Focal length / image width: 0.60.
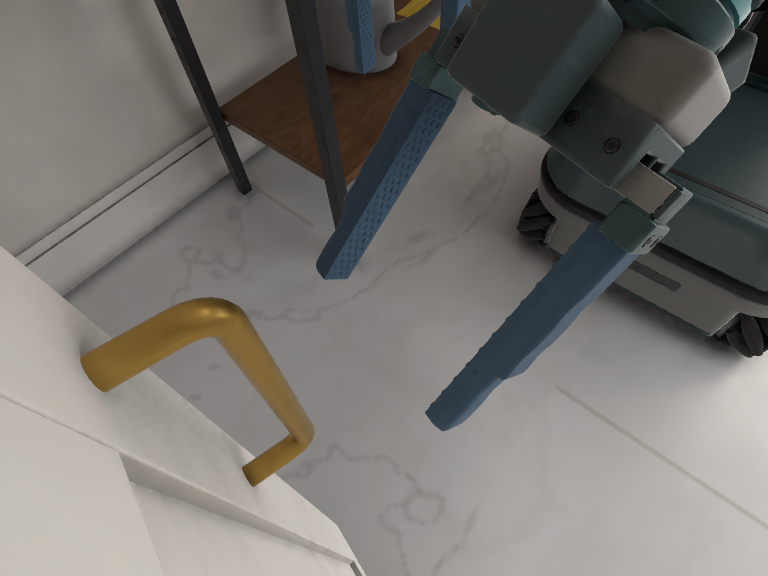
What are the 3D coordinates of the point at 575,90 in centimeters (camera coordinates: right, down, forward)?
(5.5, -5.7, 13.6)

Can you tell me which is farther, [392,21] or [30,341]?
[392,21]

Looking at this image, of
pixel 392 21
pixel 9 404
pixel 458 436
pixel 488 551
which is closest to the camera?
pixel 9 404

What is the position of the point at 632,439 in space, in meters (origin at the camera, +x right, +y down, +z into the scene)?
(0.407, 0.248, 0.773)

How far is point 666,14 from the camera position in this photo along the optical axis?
4.78 inches

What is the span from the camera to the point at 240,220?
1076 mm

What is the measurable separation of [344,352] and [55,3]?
725 millimetres

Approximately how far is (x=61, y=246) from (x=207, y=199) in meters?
0.315

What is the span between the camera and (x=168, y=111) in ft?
3.172

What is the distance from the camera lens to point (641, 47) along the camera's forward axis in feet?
0.416

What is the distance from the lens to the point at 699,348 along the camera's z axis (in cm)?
85.1

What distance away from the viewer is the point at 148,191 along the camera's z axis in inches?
39.91

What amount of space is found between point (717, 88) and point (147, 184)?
1.069 metres

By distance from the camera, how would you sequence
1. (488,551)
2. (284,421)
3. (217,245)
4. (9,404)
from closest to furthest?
(9,404)
(284,421)
(488,551)
(217,245)

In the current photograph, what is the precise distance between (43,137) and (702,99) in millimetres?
983

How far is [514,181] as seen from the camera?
3.594ft

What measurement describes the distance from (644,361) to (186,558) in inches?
34.76

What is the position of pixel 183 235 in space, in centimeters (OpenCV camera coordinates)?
(-45.1, -11.8, 106.1)

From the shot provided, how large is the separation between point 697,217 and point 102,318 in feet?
3.551

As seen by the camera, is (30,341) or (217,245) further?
(217,245)

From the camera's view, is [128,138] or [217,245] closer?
[128,138]

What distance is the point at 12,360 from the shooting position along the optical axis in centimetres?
9.2

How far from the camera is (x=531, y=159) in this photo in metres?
1.131
